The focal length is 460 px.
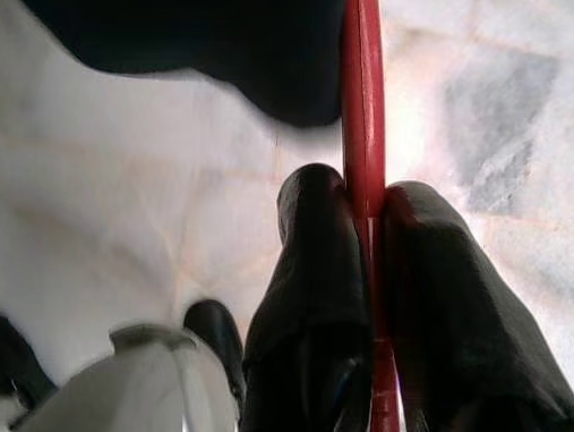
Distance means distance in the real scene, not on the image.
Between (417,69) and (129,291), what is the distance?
0.508 meters

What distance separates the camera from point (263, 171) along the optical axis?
0.635m

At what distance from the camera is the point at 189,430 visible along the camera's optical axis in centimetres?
30.1

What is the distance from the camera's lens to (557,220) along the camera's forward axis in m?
0.657

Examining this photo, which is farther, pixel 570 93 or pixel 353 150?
pixel 570 93

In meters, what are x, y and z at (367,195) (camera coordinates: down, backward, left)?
(-0.004, -0.089, -0.016)

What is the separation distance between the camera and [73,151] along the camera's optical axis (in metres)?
0.624

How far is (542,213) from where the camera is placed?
2.153ft

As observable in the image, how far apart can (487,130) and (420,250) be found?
65.8 cm

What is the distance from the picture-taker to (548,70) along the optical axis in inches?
26.11

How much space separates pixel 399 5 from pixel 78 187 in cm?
51.9

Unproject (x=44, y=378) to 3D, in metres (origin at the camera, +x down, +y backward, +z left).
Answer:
(0.211, -0.610, 0.315)

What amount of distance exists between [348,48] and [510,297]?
0.052 m

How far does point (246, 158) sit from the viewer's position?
2.081 ft

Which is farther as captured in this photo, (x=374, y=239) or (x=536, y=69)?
(x=536, y=69)

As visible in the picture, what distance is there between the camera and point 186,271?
62.7 cm

